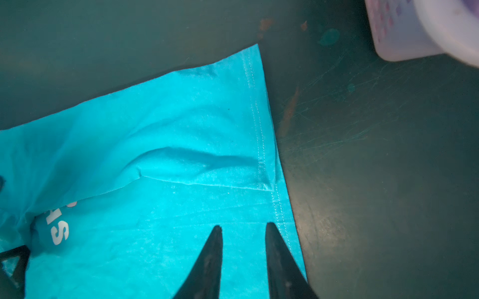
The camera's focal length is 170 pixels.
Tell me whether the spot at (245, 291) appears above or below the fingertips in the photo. below
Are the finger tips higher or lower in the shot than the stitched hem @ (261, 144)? lower
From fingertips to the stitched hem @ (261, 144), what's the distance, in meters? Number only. 0.105
